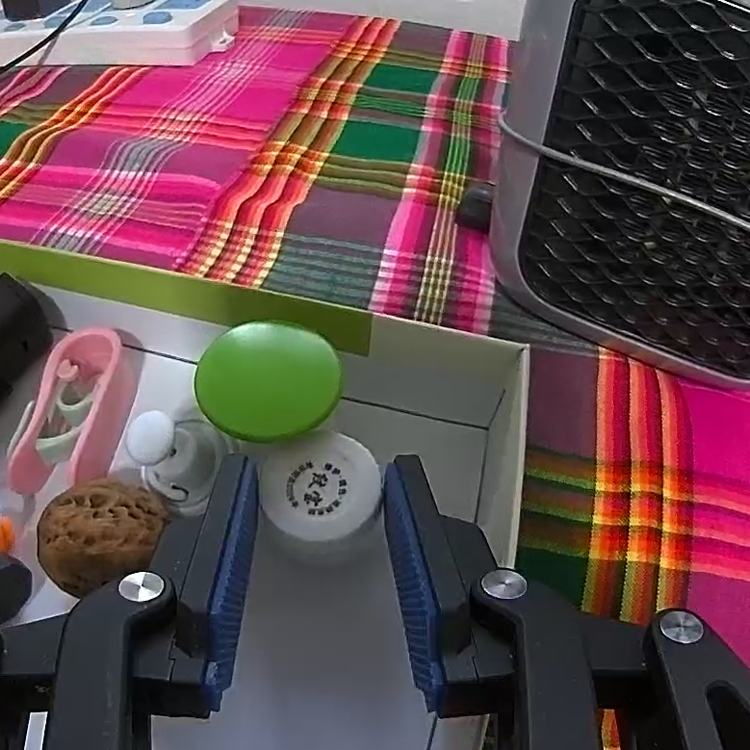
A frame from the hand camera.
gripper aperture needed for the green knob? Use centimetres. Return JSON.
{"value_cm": 3.2}
